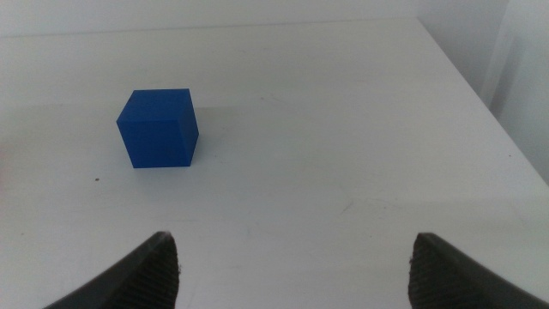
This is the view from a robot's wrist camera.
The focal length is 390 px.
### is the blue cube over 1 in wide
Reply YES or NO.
YES

